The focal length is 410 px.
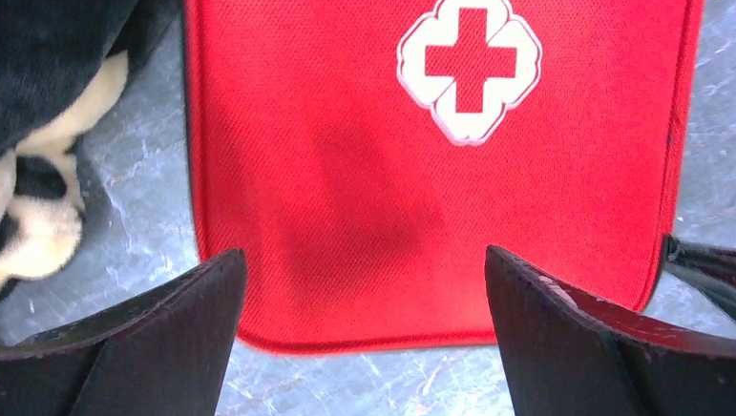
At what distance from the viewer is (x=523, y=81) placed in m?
0.181

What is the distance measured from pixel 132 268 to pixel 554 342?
25.1cm

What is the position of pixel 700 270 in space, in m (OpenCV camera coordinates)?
(0.165, 0.031, 0.203)

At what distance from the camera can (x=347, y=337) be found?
0.192 meters

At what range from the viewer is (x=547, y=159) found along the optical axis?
190 mm

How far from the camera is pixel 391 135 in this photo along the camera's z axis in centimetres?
17.9

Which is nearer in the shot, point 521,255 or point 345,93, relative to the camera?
point 345,93

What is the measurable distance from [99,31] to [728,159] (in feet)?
1.352

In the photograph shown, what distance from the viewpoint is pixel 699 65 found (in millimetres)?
291

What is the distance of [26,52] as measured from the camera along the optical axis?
154 millimetres

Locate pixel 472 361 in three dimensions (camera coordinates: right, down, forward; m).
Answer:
(0.077, 0.114, 0.306)

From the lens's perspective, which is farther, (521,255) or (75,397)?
(521,255)

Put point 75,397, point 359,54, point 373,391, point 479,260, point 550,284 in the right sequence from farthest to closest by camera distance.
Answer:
point 373,391 > point 479,260 > point 359,54 > point 550,284 > point 75,397

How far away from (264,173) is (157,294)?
0.085 m

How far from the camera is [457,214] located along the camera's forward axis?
7.41 inches

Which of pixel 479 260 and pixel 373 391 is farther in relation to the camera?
pixel 373 391

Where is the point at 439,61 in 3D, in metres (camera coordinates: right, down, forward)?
(0.030, -0.062, 0.175)

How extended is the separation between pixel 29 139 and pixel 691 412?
26.2 cm

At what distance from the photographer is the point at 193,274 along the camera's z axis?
0.115 meters

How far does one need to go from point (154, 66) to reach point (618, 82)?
0.247 metres

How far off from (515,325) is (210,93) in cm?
14.5

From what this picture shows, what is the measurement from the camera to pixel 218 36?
6.58 inches

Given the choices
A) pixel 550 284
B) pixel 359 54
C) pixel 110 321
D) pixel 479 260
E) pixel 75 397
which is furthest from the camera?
pixel 479 260
